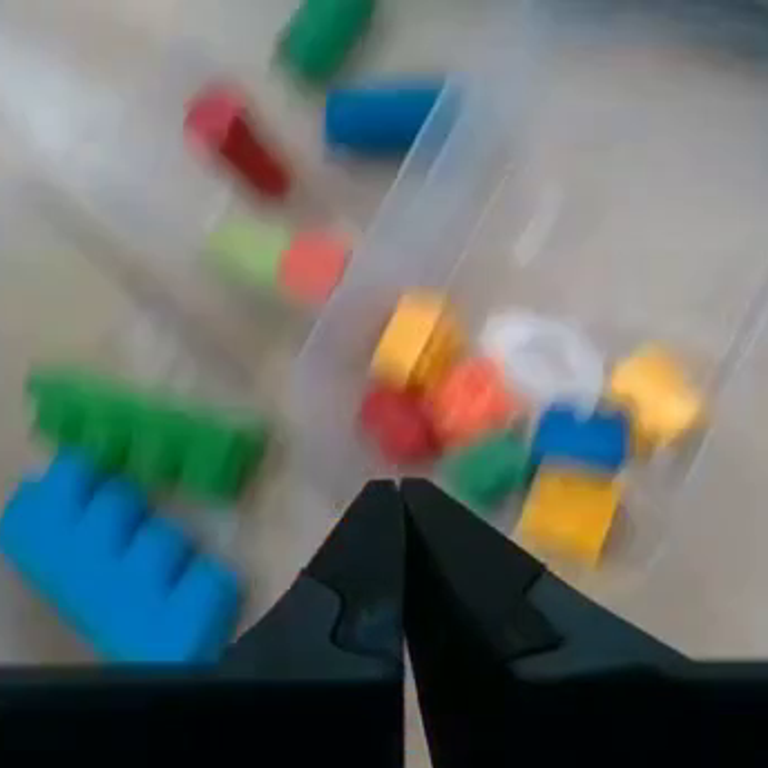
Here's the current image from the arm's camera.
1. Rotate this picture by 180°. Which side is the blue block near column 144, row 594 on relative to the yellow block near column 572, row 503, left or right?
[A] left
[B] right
B
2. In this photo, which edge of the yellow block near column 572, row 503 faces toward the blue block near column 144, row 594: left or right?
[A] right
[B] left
B
